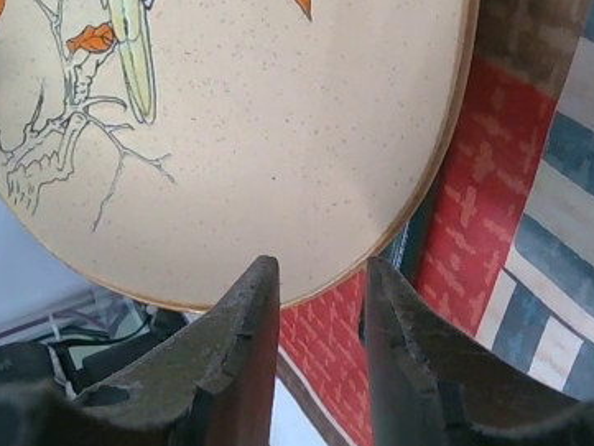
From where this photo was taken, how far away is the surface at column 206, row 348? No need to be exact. 0.09 m
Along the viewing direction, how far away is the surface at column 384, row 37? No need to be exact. 0.13 m
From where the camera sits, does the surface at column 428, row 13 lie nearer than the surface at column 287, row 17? Yes
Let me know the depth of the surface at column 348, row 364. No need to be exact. 0.25 m
